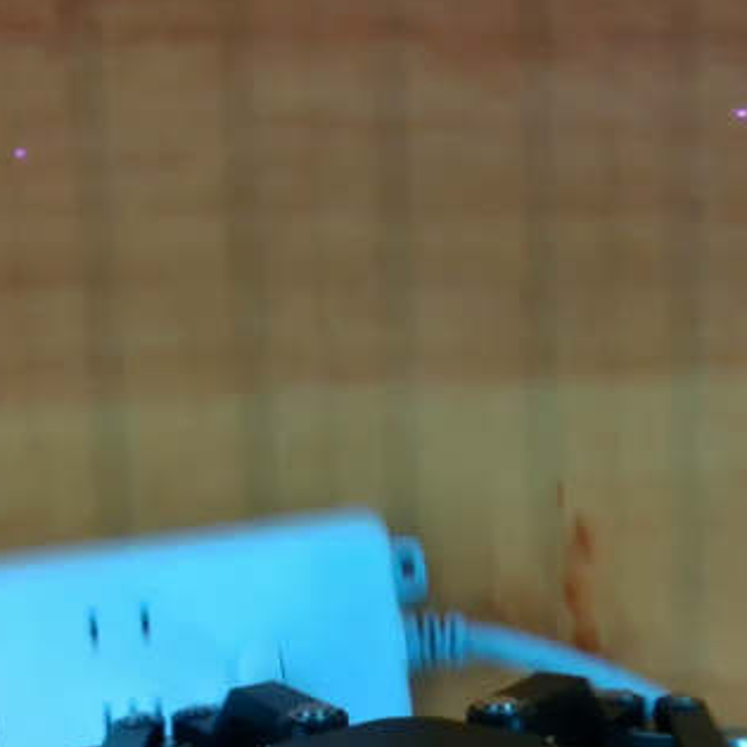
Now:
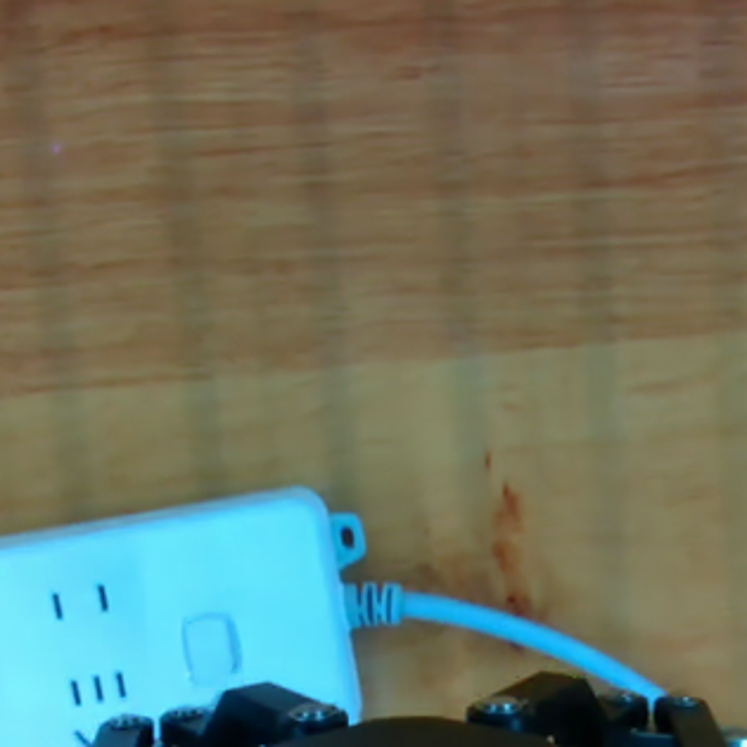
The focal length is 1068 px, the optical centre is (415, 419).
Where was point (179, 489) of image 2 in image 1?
[228, 516]
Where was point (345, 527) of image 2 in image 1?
[405, 553]
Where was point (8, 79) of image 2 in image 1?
[64, 65]
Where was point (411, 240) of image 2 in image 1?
[490, 257]
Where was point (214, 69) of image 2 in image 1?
[289, 66]
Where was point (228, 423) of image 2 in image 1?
[285, 446]
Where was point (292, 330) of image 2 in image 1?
[359, 349]
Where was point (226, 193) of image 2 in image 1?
[295, 198]
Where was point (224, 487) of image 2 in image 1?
[277, 515]
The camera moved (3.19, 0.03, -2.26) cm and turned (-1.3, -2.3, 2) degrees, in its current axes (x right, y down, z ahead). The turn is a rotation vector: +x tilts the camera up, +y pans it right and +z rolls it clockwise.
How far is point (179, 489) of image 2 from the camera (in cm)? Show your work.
In image 1: (228, 516)
Lens distortion: small
With the camera's turn undone = (228, 516) rotated by (1.3, 2.3, -2) degrees = (275, 497)
Shift in x = 275 - 179 = 96 px
Pixels from centre = 275 - 415 = -140 px
Depth = (focal length · move right - pixels from centre · move ahead) / shift = (1068 · 3.19 - (-140) · (-2.26)) / 96 = (3406.92 - 316.4) / 96 = 3090.52 / 96 = 32.2 cm
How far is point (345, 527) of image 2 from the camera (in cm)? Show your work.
In image 1: (405, 553)
Lens distortion: small
With the camera's turn undone = (405, 553) rotated by (1.3, 2.3, -2) degrees = (452, 528)
Shift in x = 452 - 345 = 107 px
Pixels from centre = 452 - 415 = 37 px
Depth = (focal length · move right - pixels from centre · move ahead) / shift = (1068 · 3.19 - 37 · (-2.26)) / 107 = (3406.92 - (-83.62)) / 107 = 3490.54 / 107 = 32.6 cm
